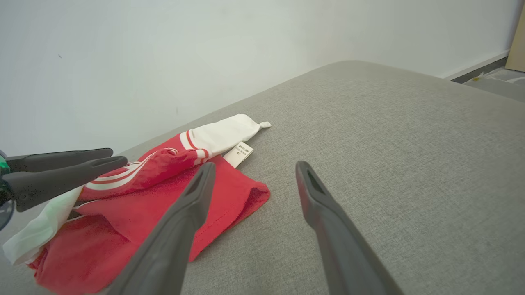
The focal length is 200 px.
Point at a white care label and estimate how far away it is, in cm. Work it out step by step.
Pixel: (241, 150)
Endpoints: (229, 162), (247, 145)
Span in pixels = sqrt((247 - 229)**2 + (162 - 145)**2) = 25 px
Real span ~ 3.1 cm
Depth = focal length * real span / span in pixels = 200 * 3.1 / 25 = 24.8 cm
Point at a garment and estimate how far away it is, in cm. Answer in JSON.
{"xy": [128, 196], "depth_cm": 24.5}
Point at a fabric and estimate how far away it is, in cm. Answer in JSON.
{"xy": [407, 138], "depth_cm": 21.0}
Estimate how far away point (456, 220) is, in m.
0.147
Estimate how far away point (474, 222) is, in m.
0.142
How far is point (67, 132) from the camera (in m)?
0.576
